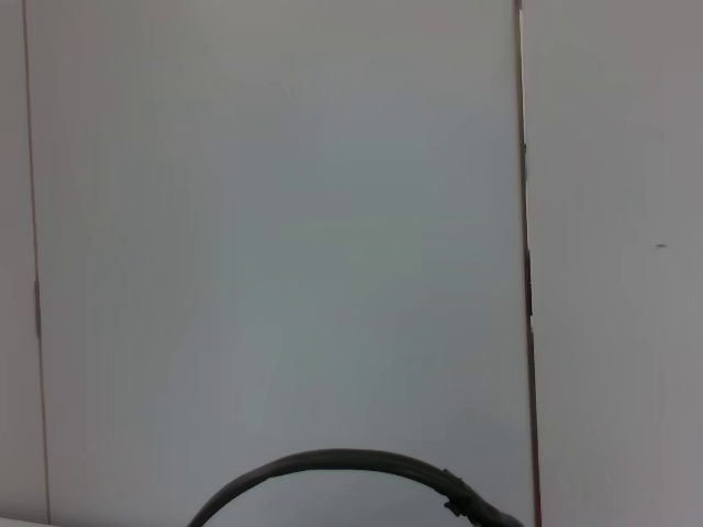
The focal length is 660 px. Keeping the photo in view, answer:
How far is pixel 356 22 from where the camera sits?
45.3 cm

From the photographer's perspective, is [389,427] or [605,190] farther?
[389,427]

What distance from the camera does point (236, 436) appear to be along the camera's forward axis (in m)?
0.501

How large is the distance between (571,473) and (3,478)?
474 mm

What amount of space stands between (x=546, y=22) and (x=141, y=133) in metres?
0.305

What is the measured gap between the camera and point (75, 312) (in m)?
0.545

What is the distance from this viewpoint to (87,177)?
0.534 metres

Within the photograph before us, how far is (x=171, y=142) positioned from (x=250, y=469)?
0.253 m

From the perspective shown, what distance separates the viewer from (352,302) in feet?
1.523

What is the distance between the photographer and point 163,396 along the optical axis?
521 mm

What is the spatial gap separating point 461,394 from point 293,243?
0.517 feet

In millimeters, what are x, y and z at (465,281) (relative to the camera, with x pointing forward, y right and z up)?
(437, 70, -11)

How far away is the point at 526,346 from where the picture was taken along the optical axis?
42.6cm

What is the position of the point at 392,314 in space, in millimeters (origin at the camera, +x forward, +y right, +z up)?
(455, 23, -34)

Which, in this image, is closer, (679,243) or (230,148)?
(679,243)

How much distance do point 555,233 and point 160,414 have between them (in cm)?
32.7

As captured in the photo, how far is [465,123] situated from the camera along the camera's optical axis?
43.3cm

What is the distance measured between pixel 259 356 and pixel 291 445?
6.8cm

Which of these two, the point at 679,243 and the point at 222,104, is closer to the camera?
the point at 679,243

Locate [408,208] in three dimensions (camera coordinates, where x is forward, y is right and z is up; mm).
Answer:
(448, 33, 39)

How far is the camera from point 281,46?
0.473 m
